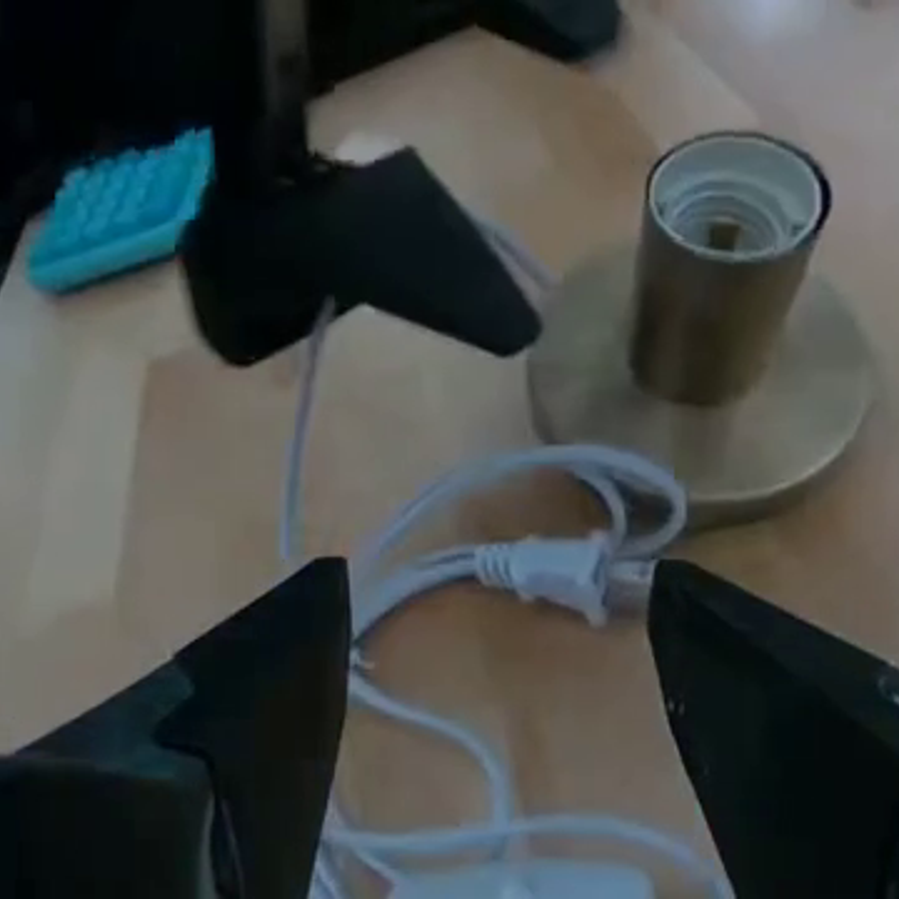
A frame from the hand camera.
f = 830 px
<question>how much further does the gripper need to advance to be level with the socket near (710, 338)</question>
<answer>Roughly 11.7 cm</answer>
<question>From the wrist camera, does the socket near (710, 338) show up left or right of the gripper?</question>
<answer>Right</answer>
